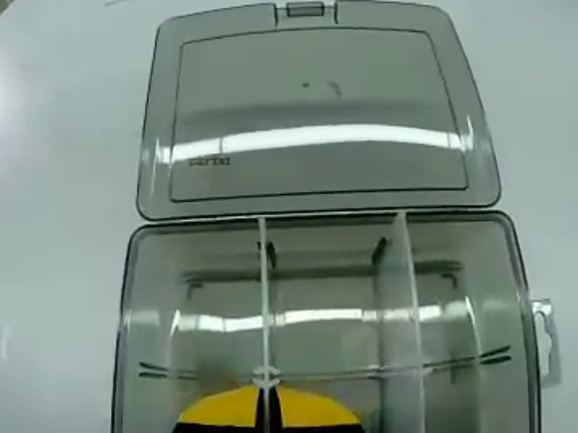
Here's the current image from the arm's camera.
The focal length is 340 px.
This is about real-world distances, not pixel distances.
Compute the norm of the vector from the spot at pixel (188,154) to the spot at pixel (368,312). about 0.114 metres
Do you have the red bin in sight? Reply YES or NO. NO
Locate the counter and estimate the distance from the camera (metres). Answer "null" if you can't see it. (5,201), 0.205 metres
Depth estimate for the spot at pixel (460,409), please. about 0.129 metres
